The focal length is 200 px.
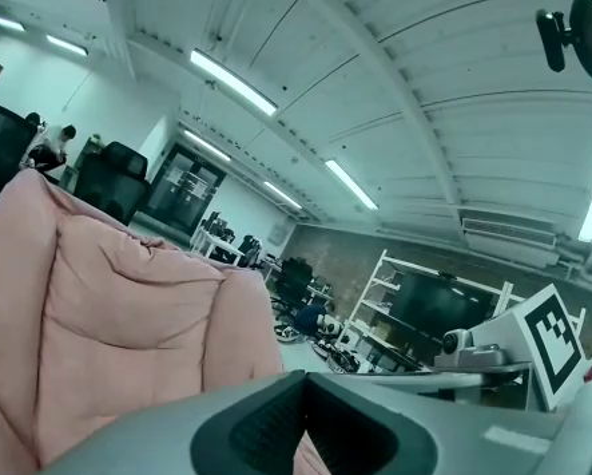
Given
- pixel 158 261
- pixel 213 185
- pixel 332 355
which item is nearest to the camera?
pixel 158 261

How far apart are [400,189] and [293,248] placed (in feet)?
9.67

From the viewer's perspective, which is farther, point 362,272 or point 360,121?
point 362,272

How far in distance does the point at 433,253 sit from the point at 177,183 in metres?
6.01

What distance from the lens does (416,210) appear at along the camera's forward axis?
131.51 inches

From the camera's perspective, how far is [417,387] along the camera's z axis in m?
0.07

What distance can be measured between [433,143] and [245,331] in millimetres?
2552

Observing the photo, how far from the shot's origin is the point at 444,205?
256.0 centimetres

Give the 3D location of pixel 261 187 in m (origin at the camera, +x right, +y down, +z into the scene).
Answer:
(-0.906, -1.304, 5.300)

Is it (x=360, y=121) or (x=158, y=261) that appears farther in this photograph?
(x=360, y=121)

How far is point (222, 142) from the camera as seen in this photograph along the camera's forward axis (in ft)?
15.03

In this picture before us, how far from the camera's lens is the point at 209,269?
19.41 inches

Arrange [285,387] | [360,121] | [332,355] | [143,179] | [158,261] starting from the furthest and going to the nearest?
[332,355] → [360,121] → [143,179] → [158,261] → [285,387]

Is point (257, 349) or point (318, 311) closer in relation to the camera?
point (257, 349)

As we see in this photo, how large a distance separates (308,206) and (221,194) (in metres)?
2.24

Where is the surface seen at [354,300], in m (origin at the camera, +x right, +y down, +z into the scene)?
(1.249, 1.313, 4.002)

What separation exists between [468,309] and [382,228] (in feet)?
8.88

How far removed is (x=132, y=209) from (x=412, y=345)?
344.7cm

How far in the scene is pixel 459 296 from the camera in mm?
2125

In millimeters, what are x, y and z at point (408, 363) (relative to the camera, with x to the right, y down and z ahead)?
(1544, 1676, 2170)

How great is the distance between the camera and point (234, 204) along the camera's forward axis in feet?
16.88

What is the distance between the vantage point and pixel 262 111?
296.0 cm

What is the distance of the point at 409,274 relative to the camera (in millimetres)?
2827
